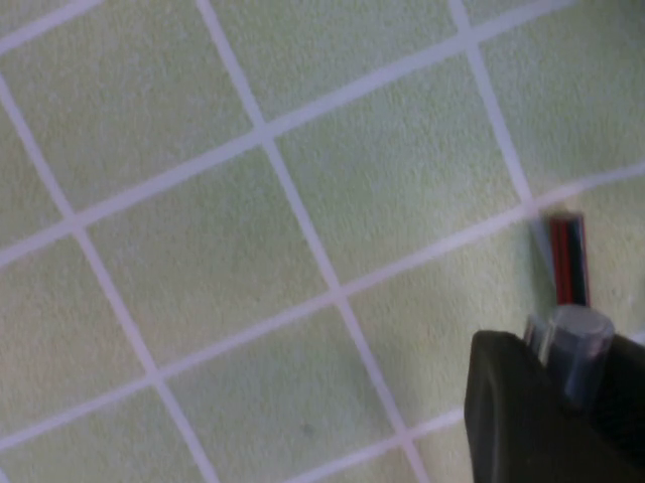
- i need the depth for the spot at (x=44, y=407)
Give it in cm. Tell me briefly.
- Approximately 14.9 cm.
- What is the distance between the spot at (x=114, y=280) and the spot at (x=268, y=224), measured point to point (cm)? Tell me briefly.
- I'd say 3.8 cm.
- What's the distance to the spot at (x=268, y=224) from the camera position (cm)? Tell me briefly.
- Depth: 14.0 cm.
- How far do you reckon the spot at (x=282, y=438) is from the spot at (x=463, y=93) (cm)? Tell me briefly.
- roughly 9.1 cm
- Tell me how far into the scene the spot at (x=392, y=247) sits, measured from the camera. Give it in cm. Tell me briefly.
- Around 14.0 cm.
